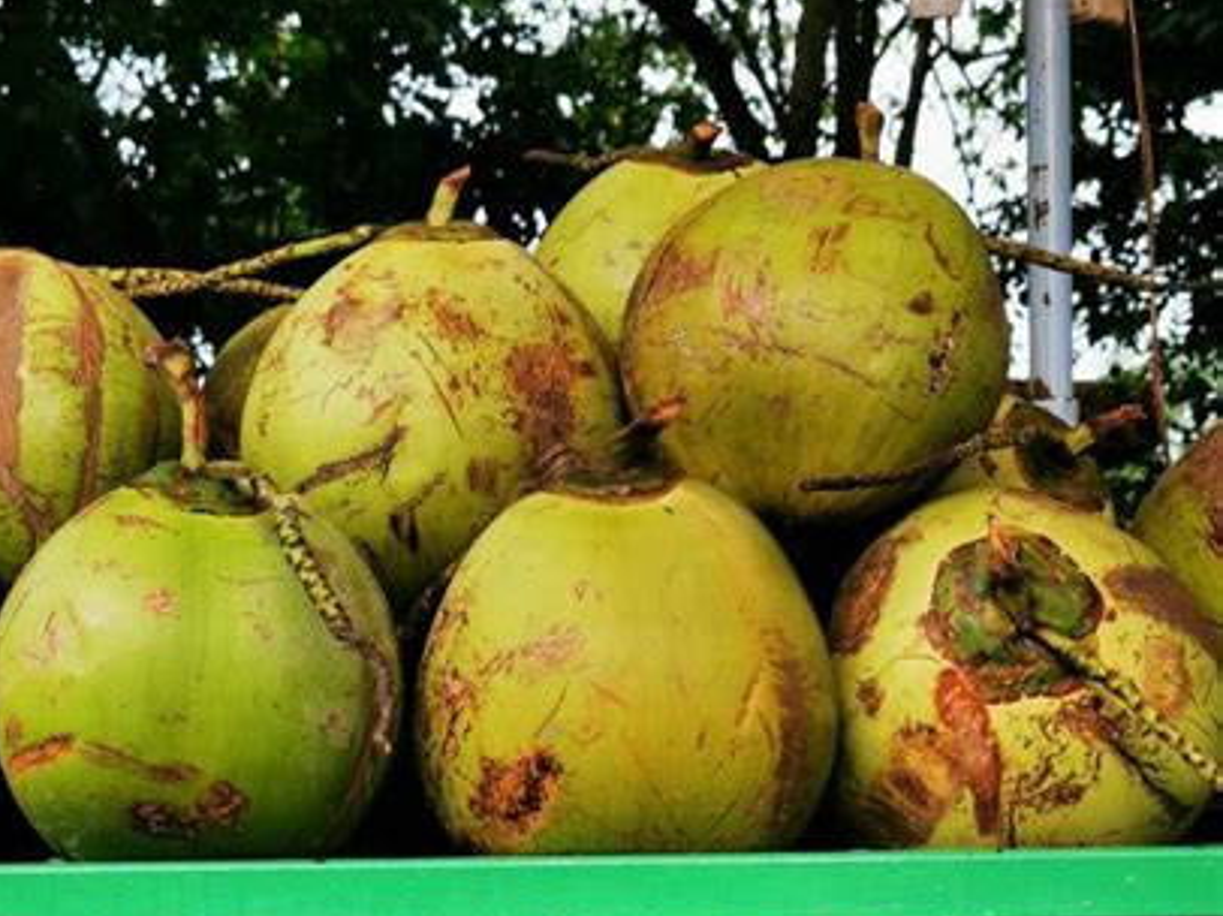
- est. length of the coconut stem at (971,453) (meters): 0.19
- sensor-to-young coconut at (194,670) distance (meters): 1.62
